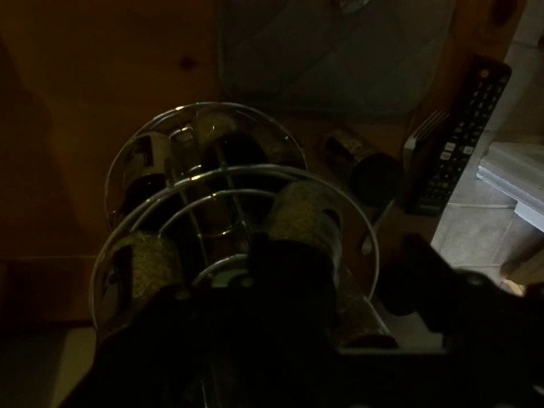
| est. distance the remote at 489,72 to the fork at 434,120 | 0.062m. |
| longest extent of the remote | 0.166m. |
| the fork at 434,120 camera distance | 0.411m. |
